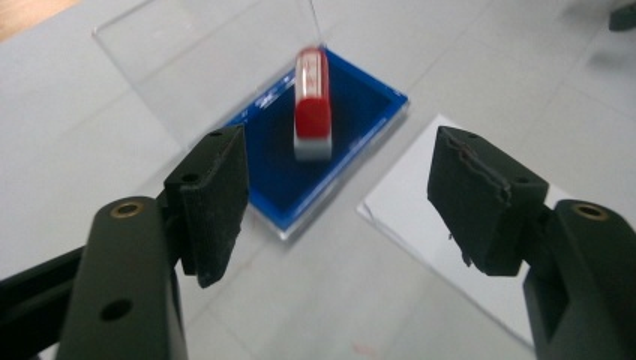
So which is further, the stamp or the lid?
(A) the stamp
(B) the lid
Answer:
B
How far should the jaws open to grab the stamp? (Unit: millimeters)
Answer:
21 mm
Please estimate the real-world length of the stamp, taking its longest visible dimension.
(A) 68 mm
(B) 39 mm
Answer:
A
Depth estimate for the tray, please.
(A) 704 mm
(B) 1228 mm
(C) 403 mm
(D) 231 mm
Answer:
D
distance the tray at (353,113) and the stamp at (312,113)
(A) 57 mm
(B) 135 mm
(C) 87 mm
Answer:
A
